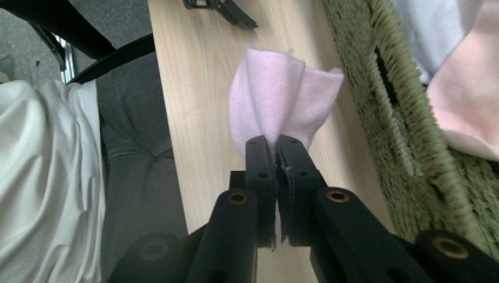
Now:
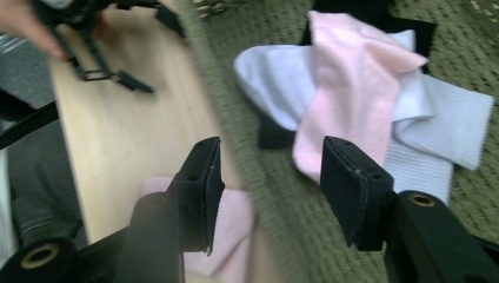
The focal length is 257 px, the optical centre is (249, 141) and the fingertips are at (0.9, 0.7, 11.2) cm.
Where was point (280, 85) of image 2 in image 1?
[420, 25]
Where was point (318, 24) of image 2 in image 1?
out of view
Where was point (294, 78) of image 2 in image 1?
[439, 18]
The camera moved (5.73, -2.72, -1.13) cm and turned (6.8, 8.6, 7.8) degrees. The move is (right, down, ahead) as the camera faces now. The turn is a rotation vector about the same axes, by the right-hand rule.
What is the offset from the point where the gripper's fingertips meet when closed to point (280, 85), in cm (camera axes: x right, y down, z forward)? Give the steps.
Match in image 1: (420, 25)
Lens distortion: small
Without the rotation = (420, 25) rotated by (-6.8, -8.6, -7.8) degrees = (350, 50)
Disparity in x = 350 - 280 = 70 px
Pixels from centre = 350 - 249 = 101 px
Depth = (focal length × move right - pixels from centre × move ahead) / disparity = (257 × 5.73 - 101 × (-1.13)) / 70 = (1472.61 - (-114.13)) / 70 = 1586.74 / 70 = 22.7 cm
Right of the camera = (x - centre x) × depth / focal length = (280 - 249) × 22.7 / 257 = 2.7 cm
Down from the camera = (y - centre y) × depth / focal length = (85 - 141) × 22.7 / 257 = -4.9 cm
Offset = (right, down, depth) - fingertips = (2.7, -4.9, 22.7) - (0.9, 0.7, 11.2) = (1.8, -5.6, 11.5) cm
Would closing now pinch that exact spot? no
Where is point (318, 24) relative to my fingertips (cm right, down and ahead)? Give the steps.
Match in image 1: out of view, so can't triangulate
Depth by eye ≈ 20.5 cm
Right of the camera = (x - centre x) × depth / focal length = (318 - 249) × 20.5 / 257 = 5.5 cm
Down from the camera = (y - centre y) × depth / focal length = (24 - 141) × 20.5 / 257 = -9.3 cm
Offset = (right, down, depth) - fingertips = (5.5, -9.3, 20.5) - (0.9, 0.7, 11.2) = (4.6, -10.0, 9.3) cm
Would closing now pinch that exact spot? no
